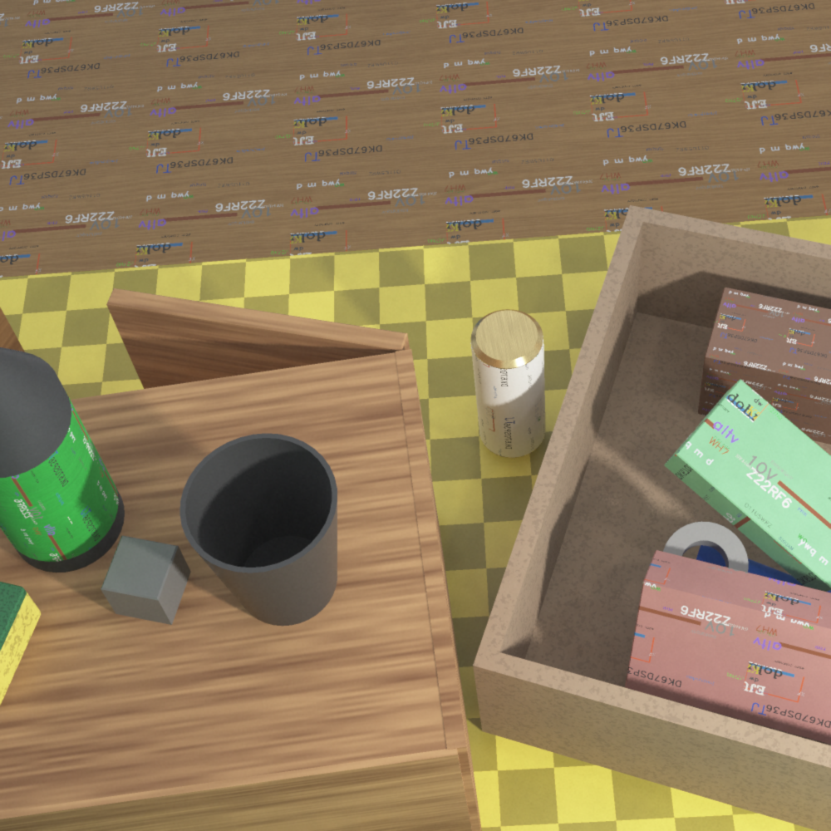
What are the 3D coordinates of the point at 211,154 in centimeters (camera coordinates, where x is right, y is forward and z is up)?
(-32.1, 228.7, 41.2)

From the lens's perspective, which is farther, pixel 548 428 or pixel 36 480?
pixel 548 428

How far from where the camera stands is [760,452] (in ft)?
3.252

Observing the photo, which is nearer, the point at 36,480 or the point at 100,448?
the point at 36,480

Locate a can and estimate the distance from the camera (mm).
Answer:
(509, 382), 1061 mm

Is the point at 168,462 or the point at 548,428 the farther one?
the point at 548,428

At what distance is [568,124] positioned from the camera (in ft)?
7.395

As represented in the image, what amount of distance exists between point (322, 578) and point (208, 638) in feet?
0.280

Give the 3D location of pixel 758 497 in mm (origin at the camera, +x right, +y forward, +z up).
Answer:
(232, 981, -55)

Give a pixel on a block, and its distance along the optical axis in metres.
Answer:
(146,579), 0.821 metres

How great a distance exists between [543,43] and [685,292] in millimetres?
1281

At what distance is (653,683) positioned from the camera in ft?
3.169

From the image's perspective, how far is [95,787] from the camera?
79.5 cm

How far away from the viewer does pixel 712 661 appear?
943 mm

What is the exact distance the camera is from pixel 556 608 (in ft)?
3.542

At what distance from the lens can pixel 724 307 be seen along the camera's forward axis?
3.610ft

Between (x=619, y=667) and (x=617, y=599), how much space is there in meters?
0.054

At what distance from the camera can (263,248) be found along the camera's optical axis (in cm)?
217.4

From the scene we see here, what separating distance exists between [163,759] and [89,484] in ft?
0.522
